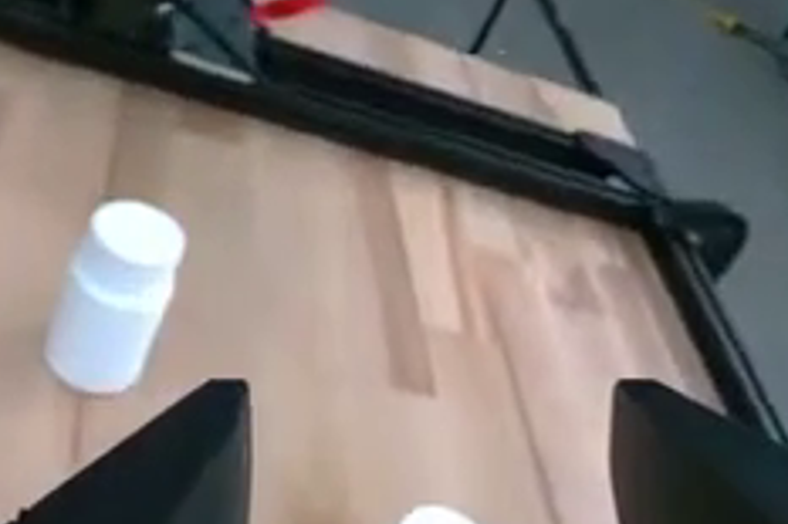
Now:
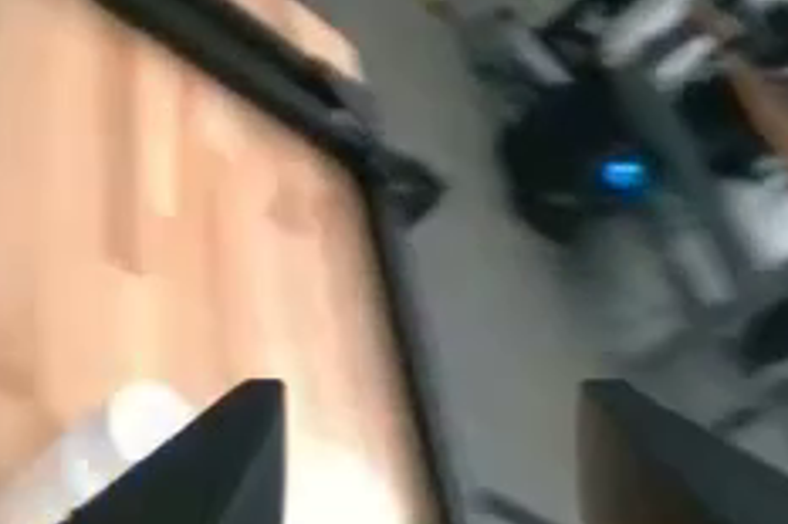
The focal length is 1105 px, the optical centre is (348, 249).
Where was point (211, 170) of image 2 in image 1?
[489, 273]
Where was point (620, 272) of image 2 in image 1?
out of view
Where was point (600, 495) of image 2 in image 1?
on the gripper
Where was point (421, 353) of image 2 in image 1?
[755, 405]
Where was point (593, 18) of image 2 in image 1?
out of view
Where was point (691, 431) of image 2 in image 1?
on the gripper
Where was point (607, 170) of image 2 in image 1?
out of view
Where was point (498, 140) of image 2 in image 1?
out of view
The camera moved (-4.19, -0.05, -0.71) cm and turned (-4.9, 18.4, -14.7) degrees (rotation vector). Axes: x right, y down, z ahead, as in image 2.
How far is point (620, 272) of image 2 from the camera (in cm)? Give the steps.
In image 1: out of view, so can't triangulate
Depth ≈ 373.4 cm
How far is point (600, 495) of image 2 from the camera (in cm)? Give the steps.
In image 1: it moves with the camera, so can't triangulate
Depth ≈ 9.8 cm
